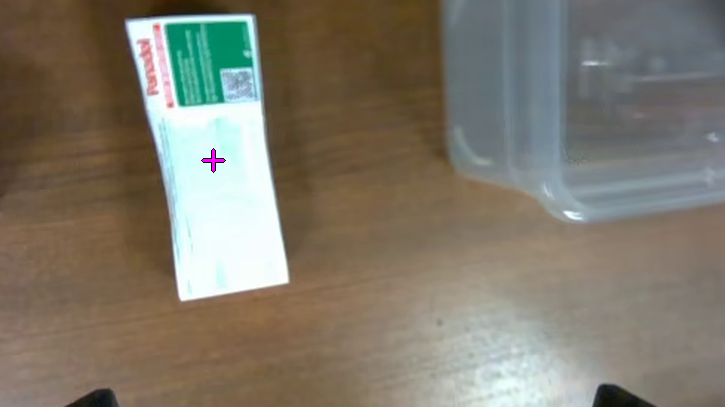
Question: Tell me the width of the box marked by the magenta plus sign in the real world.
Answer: 4.5 cm.

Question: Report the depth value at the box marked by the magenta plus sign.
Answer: 20.7 cm.

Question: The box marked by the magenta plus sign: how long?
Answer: 12.0 cm.

